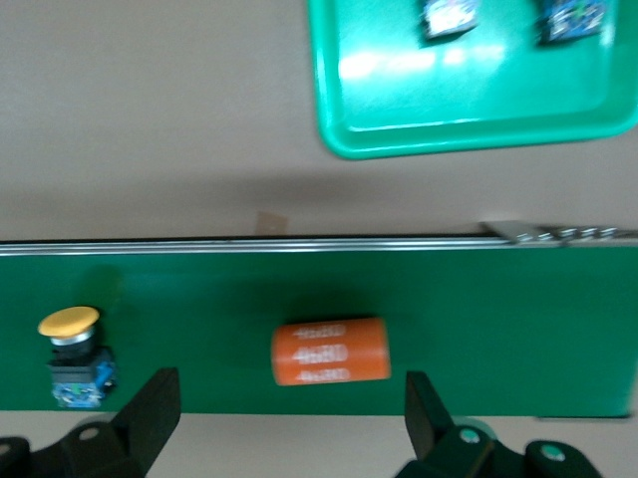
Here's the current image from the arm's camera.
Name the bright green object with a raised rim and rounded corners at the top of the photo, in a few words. A green plastic tray
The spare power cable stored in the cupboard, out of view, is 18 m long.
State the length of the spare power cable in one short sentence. The spare power cable is 18 m long.
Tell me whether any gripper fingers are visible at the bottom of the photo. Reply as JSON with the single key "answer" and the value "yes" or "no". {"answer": "yes"}
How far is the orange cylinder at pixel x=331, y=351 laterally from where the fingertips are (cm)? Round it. right by 2 cm
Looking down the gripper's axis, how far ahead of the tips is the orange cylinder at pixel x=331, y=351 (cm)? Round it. 11 cm
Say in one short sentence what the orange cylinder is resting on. The orange cylinder is resting on a green conveyor-like surface.
